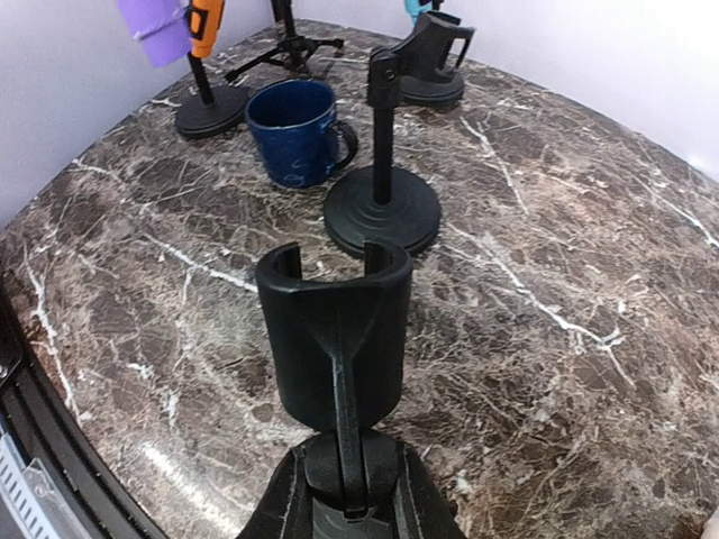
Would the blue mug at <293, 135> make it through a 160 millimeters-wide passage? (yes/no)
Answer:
Yes
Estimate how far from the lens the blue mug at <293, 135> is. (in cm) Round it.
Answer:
33
